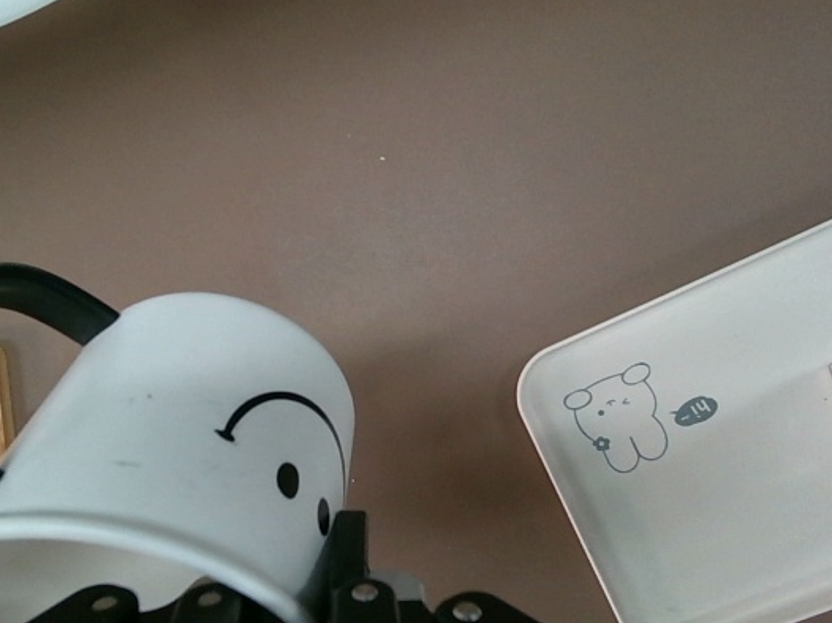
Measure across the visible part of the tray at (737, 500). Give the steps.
True size: about 22.1 cm
Opposite edges: (681, 287), (828, 611)
Size in the image = sqrt((828 - 681)^2 + (611 - 287)^2) = 356 px
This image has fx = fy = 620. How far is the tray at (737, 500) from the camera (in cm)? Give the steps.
Depth = focal length * true size / size in the image = 620 * 22.1 / 356 = 38.5 cm
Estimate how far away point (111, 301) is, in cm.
45.0
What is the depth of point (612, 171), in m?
0.402
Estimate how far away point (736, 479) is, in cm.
39.1
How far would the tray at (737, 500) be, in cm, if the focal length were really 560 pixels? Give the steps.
Depth = focal length * true size / size in the image = 560 * 22.1 / 356 = 34.8 cm
